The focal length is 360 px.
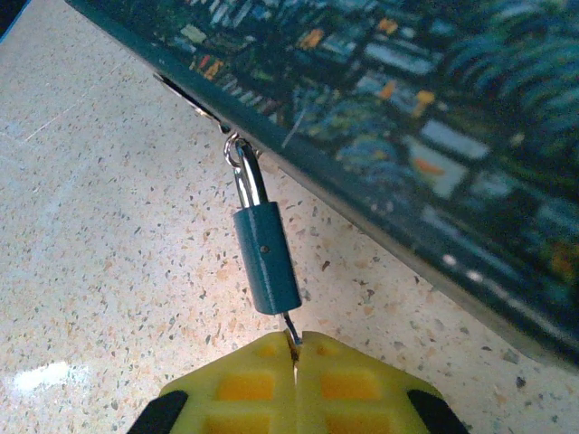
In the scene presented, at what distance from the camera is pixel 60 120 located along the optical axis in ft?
0.882

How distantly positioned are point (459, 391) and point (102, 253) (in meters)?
0.170

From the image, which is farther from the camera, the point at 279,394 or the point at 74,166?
the point at 74,166

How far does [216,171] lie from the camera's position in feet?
0.525

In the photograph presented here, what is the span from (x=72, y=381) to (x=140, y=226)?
76mm

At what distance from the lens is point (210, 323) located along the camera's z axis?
133mm

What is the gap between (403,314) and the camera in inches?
3.95

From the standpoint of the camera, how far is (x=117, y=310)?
0.529ft

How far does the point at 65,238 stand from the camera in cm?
20.6

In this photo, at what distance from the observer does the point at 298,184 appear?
13.5 cm

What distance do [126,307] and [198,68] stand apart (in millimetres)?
131

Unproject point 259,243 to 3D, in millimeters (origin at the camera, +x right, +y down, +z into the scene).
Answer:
(-7, 5, 77)

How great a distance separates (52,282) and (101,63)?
0.170 meters

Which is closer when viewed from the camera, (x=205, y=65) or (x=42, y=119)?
(x=205, y=65)

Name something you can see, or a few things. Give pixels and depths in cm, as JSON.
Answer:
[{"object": "key", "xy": [289, 326], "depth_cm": 8.7}, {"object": "padlock", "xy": [267, 258], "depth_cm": 7.7}, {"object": "desk", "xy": [109, 271], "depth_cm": 17.4}]

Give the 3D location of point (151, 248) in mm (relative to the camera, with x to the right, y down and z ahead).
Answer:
(-65, 13, 164)

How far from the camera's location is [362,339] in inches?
4.08

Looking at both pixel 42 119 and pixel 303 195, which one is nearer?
pixel 303 195
